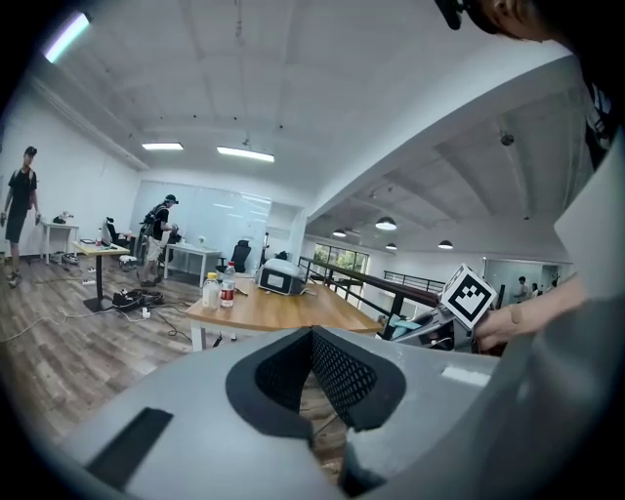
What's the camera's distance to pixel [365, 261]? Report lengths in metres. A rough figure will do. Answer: about 7.2 metres
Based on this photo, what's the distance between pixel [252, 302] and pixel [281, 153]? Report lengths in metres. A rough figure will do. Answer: about 4.1 metres
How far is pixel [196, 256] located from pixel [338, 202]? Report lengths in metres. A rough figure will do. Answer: about 3.9 metres
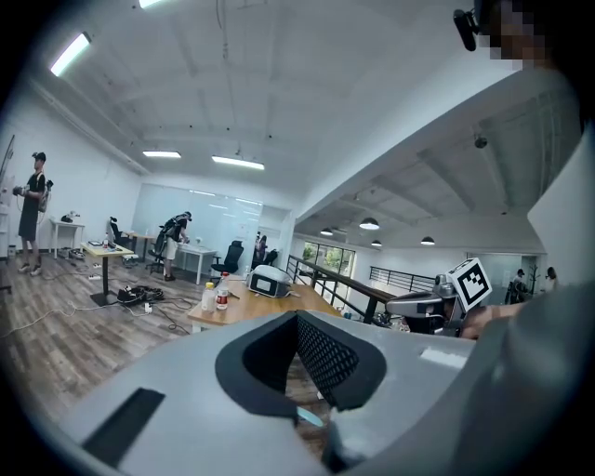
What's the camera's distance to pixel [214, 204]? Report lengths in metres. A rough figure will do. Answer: about 3.8 metres
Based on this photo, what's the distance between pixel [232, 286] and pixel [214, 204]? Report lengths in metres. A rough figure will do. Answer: about 3.6 metres
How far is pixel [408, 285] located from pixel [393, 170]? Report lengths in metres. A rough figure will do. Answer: about 5.3 metres
